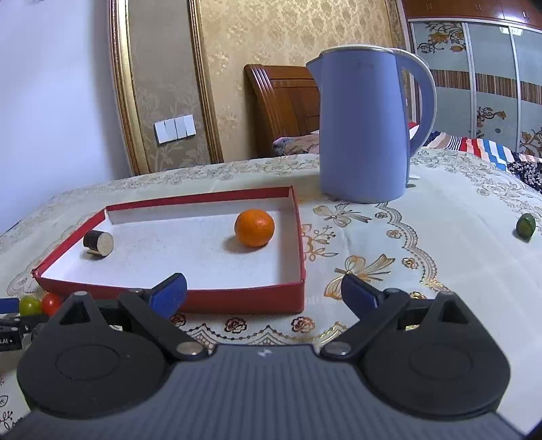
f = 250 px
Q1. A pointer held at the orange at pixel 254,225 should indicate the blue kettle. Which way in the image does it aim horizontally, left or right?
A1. Right.

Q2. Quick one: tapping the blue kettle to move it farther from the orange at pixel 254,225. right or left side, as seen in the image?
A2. Left.

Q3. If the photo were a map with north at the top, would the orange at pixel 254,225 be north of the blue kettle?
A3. No.

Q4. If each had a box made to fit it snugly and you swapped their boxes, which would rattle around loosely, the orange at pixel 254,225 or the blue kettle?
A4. The orange.

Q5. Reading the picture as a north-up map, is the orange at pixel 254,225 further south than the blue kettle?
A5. Yes.

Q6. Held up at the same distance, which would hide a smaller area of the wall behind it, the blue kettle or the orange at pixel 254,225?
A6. The orange.

